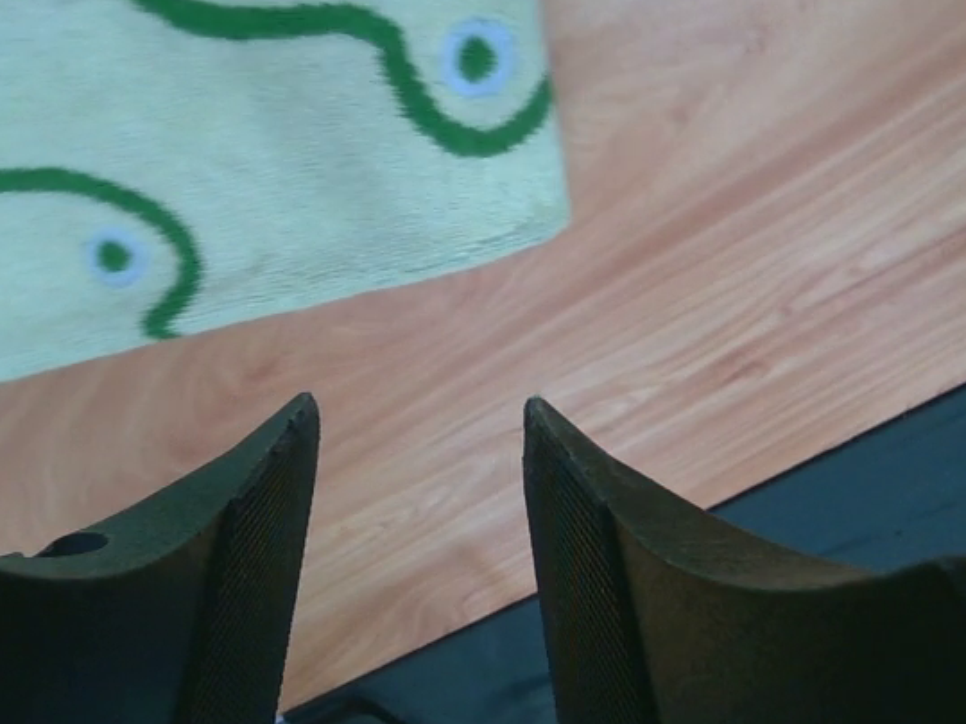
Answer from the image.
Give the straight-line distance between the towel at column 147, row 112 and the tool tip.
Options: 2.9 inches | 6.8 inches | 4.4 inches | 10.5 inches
4.4 inches

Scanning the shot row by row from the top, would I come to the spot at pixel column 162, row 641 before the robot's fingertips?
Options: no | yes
no

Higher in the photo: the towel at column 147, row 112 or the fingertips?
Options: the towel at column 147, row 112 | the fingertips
the towel at column 147, row 112

